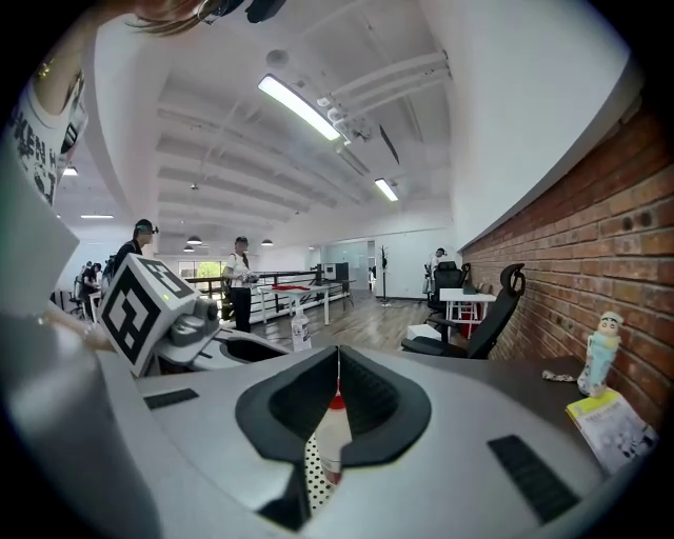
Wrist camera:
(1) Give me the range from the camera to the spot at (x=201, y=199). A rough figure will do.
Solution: 4.0 meters
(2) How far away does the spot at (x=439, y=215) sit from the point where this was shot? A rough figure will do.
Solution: 4.1 meters
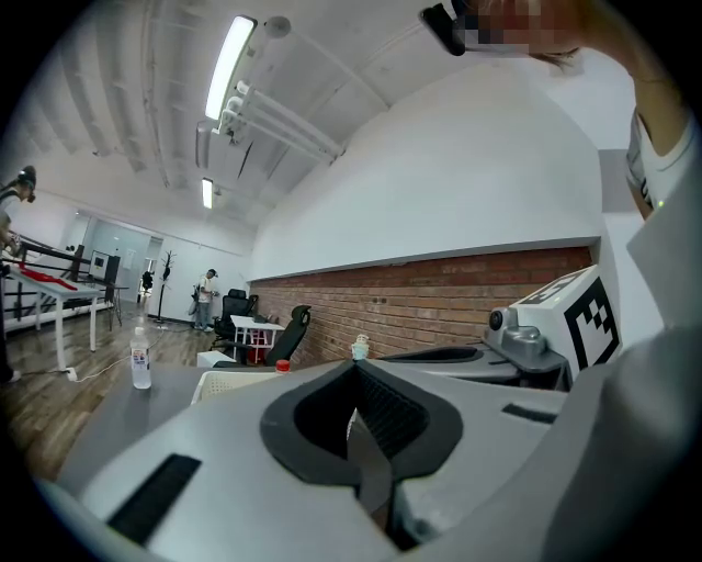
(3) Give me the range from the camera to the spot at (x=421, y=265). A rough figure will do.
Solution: 0.9 meters
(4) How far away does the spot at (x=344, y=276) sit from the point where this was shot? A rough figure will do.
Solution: 1.4 meters
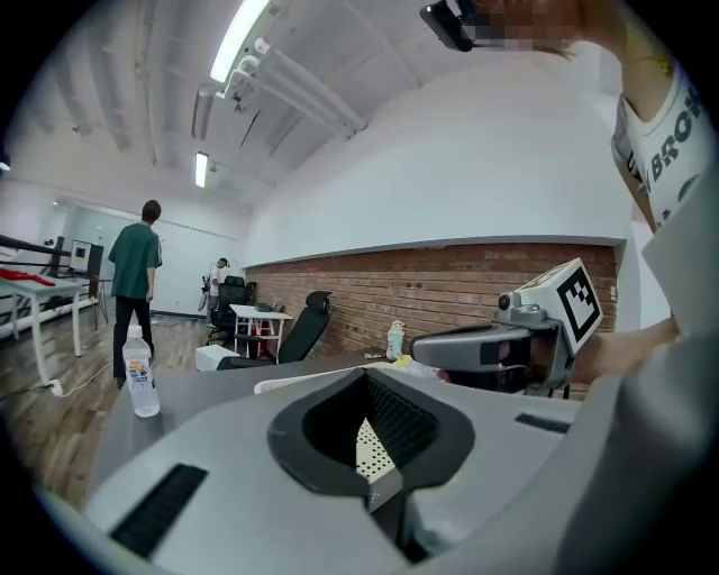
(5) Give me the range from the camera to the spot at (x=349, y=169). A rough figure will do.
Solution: 1.4 meters
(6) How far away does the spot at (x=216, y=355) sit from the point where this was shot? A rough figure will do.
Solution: 1.4 meters
